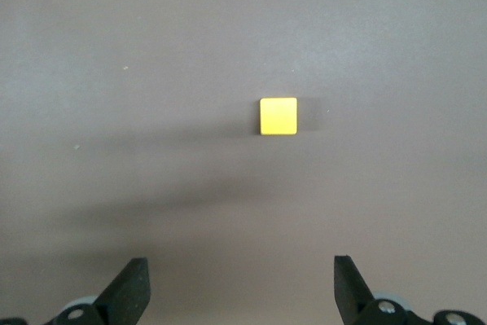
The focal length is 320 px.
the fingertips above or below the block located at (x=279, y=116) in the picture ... below
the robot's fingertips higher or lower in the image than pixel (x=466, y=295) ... higher
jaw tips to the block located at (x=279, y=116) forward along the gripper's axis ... 0.311 m
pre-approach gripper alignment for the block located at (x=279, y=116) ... 0.039 m to the right; 0.071 m up
